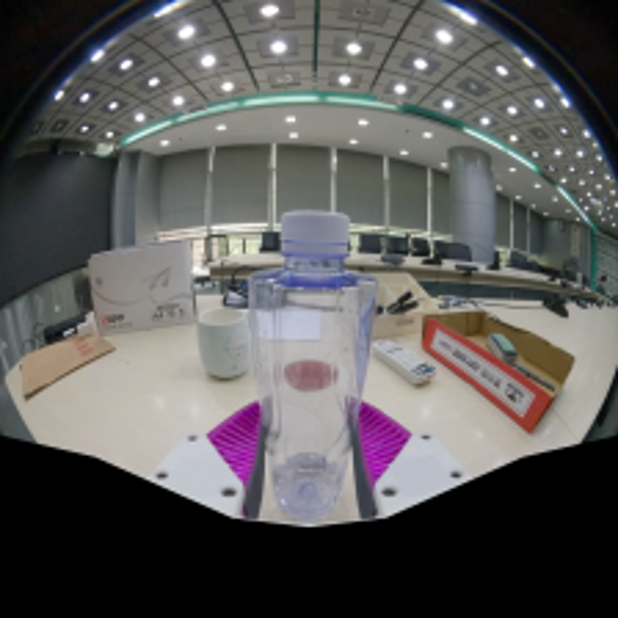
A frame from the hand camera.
Compute the norm of the vector from point (451, 200) to point (462, 144).
A) 0.66 m B) 1.32 m
B) 1.32 m
Point (429, 219) is how far from the camera?
A) 2.55 m B) 1.16 m C) 5.60 m
C) 5.60 m
Which sits in front relative to the camera, point (475, 169) or point (409, 186)?
A) point (409, 186) B) point (475, 169)
B) point (475, 169)
